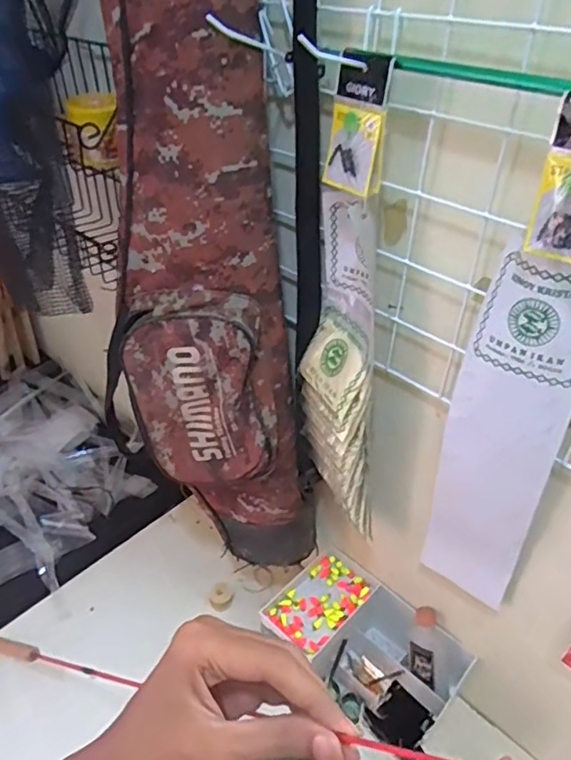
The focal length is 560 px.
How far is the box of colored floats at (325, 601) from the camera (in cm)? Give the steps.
Endpoints: (347, 564), (280, 638)
Physical span: about 13.2 cm
Apparent span = sqrt((347 - 280)^2 + (638 - 564)^2) = 100 px
Depth = focal length * physical span / apparent span = 560 * 13.2 / 100 = 73.9 cm
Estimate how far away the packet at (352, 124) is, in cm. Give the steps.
Endpoints: (371, 53), (348, 193)
Physical span: about 11.1 cm
Apparent span = sqrt((371 - 348)^2 + (193 - 53)^2) = 142 px
Depth = focal length * physical span / apparent span = 560 * 11.1 / 142 = 43.8 cm
